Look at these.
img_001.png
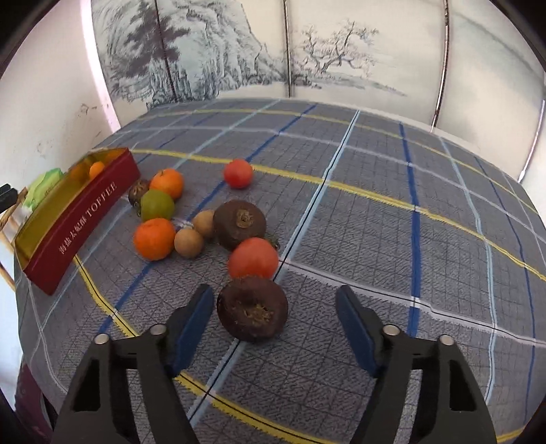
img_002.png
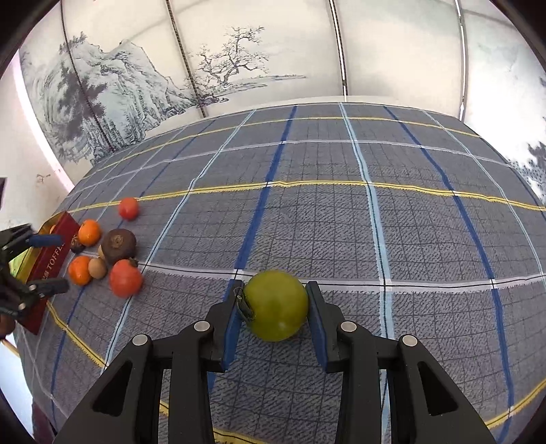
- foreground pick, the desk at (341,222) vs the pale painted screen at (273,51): the desk
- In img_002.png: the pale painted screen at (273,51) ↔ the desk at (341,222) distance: 62 cm
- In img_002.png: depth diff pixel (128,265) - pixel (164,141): -32 cm
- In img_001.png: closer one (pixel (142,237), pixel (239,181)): pixel (142,237)
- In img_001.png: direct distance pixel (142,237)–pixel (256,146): 21 cm
